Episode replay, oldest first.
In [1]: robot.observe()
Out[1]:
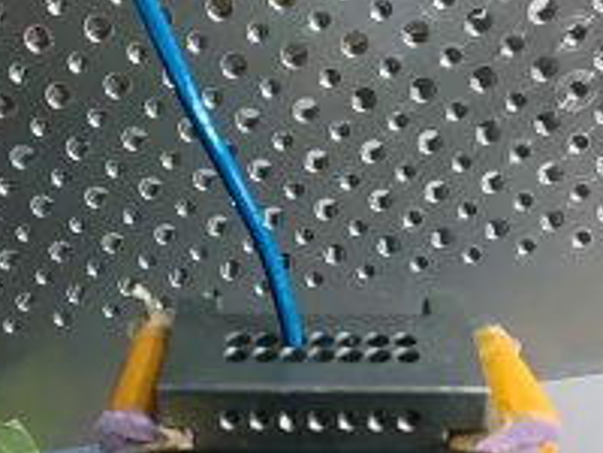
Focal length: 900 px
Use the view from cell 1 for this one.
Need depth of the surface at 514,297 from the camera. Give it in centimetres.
34.9
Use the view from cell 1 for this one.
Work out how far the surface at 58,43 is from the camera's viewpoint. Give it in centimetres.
29.5
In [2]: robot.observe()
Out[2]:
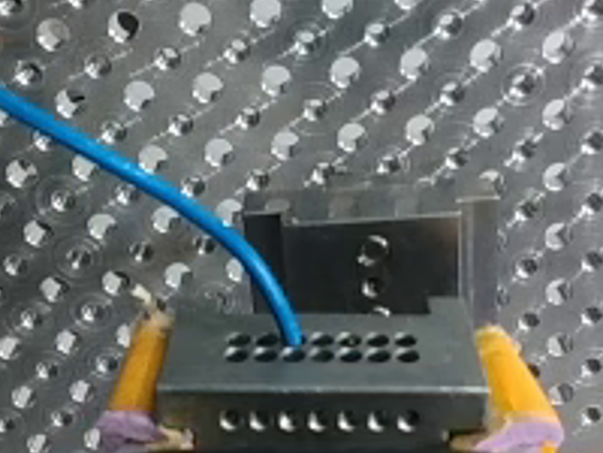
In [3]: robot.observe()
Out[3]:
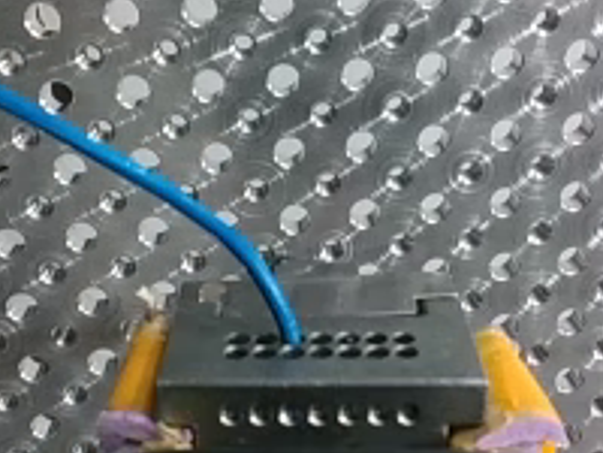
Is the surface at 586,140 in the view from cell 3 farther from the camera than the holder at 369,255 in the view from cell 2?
yes
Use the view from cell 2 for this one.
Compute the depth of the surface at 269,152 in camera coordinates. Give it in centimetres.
27.1
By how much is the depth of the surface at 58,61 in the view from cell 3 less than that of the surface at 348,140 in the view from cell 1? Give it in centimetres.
7.5
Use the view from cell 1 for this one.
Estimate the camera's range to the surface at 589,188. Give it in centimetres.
32.3
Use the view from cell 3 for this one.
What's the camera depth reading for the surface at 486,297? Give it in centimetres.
26.9
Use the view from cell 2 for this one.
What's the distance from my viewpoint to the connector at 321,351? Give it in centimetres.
13.4
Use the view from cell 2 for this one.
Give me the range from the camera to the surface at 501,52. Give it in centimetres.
25.7
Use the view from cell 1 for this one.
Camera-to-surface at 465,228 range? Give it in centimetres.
33.2
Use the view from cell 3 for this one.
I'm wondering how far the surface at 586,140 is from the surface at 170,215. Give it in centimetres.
11.8
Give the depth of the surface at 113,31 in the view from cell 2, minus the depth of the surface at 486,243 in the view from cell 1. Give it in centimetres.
-8.0
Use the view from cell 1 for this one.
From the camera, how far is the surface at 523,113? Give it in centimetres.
30.7
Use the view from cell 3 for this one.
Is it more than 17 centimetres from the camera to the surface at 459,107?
yes
